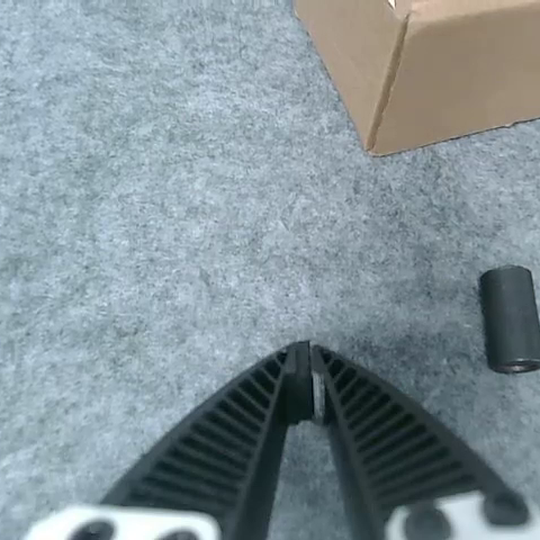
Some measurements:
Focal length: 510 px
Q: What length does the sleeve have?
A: About 3.7 cm, I think.
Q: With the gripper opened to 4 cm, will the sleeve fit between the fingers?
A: Yep.
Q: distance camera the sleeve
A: About 17.1 cm.
